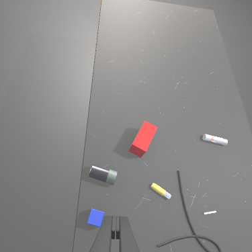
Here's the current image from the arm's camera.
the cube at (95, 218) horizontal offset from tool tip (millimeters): left: 46
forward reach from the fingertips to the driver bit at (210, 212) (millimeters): 310
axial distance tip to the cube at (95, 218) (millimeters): 249
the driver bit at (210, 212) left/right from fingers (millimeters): right: 222
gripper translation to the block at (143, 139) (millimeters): right: 63, up: 8, forward: 333
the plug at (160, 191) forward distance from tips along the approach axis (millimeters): 312
